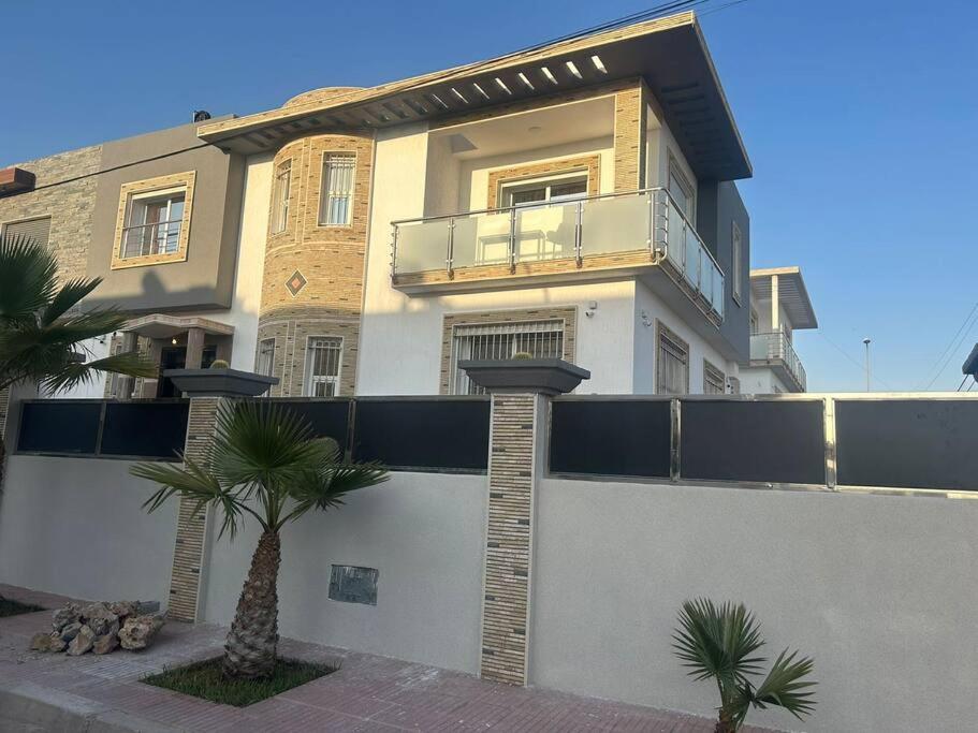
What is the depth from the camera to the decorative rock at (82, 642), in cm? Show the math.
Edges: (89, 628), (69, 655)
Real size across the view ≈ 35.3 cm
Apparent size = √((89 − 69)² + (655 − 628)²) = 34 px
Focal length ≈ 690 px
Distance = focal length × real size / apparent size = 690 × 35.3 / 34 = 716.4 cm
